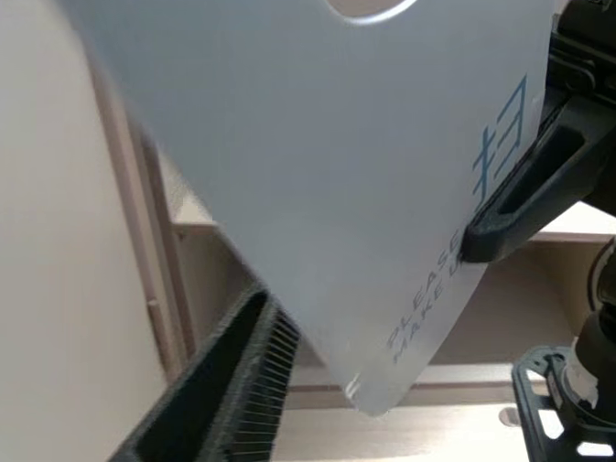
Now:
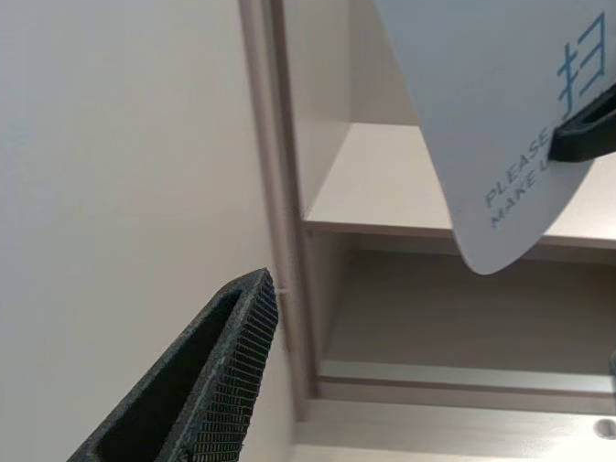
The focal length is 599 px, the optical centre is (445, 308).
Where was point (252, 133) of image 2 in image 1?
[100, 128]
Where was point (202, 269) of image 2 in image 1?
[43, 294]
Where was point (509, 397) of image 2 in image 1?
[409, 393]
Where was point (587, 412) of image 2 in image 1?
[488, 401]
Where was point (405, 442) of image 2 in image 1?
[303, 450]
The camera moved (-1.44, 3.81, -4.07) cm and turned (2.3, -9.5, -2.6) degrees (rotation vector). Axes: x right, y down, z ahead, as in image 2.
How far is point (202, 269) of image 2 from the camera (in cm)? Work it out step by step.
Match in image 1: (43, 294)
Lens distortion: small
With the camera's turn undone = (43, 294) rotated by (-2.3, 9.5, 2.6) degrees = (174, 304)
Disparity in y = 304 − 269 = 35 px
Pixels from centre = 304 − 308 = -4 px
Depth = (focal length × move down − pixels from centre × move ahead) ÷ disparity = (599 × 3.81 − (-4) × (-4.07)) ÷ 35 = (2282.19 − 16.28) ÷ 35 = 2265.91 ÷ 35 = 64.7 cm
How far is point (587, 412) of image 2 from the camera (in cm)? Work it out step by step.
Match in image 1: (488, 401)
Lens distortion: small
With the camera's turn undone = (488, 401) rotated by (-2.3, 9.5, 2.6) degrees = (586, 433)
Disparity in y = 433 − 412 = 21 px
Pixels from centre = 433 − 308 = 125 px
Depth = (focal length × move down − pixels from centre × move ahead) ÷ disparity = (599 × 3.81 − 125 × (-4.07)) ÷ 21 = (2282.19 − (-508.75)) ÷ 21 = 2790.94 ÷ 21 = 132.9 cm
